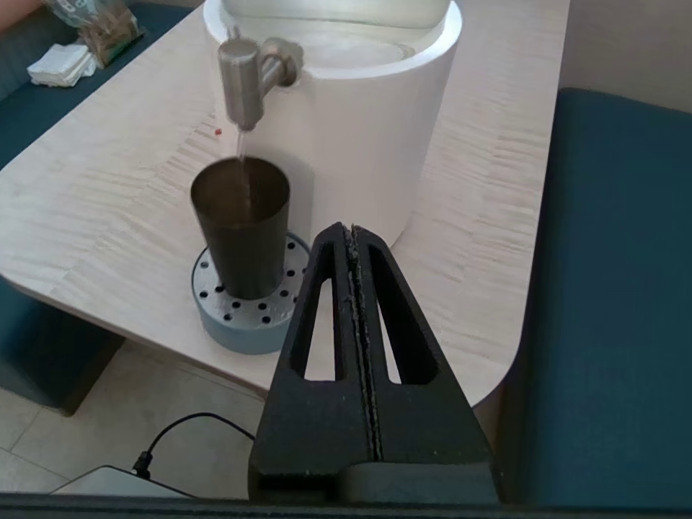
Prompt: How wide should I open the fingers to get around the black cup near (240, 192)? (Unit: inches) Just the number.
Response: 2.6

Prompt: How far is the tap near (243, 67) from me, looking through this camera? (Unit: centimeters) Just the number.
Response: 27.7

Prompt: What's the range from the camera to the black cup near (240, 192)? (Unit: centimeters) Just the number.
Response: 39.5

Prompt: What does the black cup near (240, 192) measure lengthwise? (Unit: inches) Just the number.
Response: 4.8

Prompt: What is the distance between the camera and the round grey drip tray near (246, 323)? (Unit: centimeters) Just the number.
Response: 41.7

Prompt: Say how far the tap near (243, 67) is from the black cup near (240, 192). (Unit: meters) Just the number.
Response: 0.132

